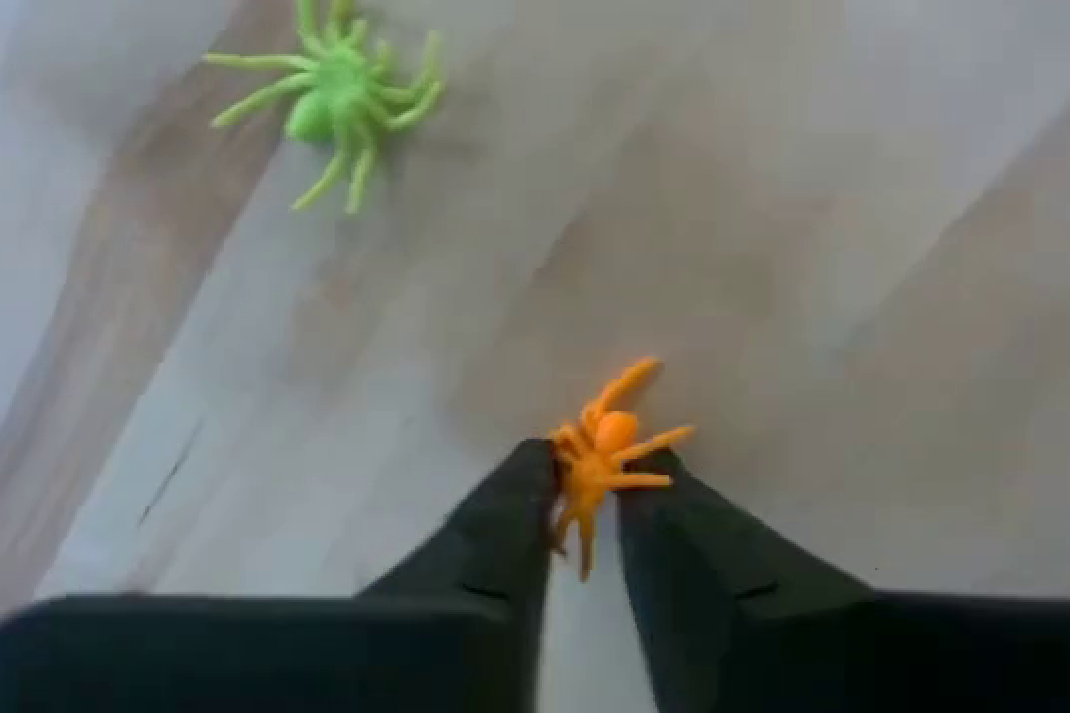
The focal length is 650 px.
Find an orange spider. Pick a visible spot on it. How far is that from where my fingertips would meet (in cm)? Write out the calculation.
Where the fingertips would meet: at (589, 472), depth ≈ 11.0 cm
Orange spider: at (608, 445), depth ≈ 8.7 cm
Ahead = object depth − fingertip depth = 8.7 − 11.0 = -2.3 cm
Right of the fingertips ≈ 0.0 cm
Down from the fingertips ≈ -0.8 cm
Straight-line distance = √(ahead² + right² + down²) = √((-2.3)² + 0.0² + (-0.8)²) = 2.4 cm
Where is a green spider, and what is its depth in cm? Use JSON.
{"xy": [346, 98], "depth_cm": 7.6}
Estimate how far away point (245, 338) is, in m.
0.089
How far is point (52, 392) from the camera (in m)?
0.096
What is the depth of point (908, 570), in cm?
9.3
